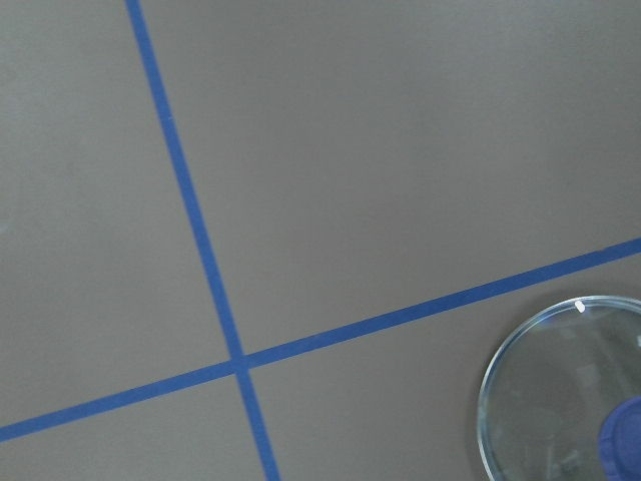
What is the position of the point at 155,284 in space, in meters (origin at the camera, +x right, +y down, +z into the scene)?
(-0.120, 0.030, 0.338)

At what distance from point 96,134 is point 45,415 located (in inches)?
8.20

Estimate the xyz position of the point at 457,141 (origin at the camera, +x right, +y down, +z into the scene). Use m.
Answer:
(0.099, -0.073, 0.338)

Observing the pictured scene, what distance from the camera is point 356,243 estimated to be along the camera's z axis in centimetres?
33.7

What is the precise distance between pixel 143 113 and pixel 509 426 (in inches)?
13.68

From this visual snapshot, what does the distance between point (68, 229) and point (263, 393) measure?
18.6cm

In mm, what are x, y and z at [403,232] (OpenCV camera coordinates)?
(60, -7, 336)

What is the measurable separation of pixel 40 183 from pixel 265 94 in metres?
0.179

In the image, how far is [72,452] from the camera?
1.100 feet

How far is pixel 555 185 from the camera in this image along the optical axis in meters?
0.335

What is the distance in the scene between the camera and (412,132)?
33.9cm

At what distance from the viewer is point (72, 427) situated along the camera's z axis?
33.6 centimetres

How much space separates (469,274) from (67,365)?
0.298 metres

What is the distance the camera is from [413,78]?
0.341m

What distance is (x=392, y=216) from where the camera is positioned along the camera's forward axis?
0.337 meters

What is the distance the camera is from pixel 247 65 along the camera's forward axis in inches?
13.54

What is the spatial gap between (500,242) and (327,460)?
199 millimetres

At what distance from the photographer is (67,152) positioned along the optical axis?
0.344 m
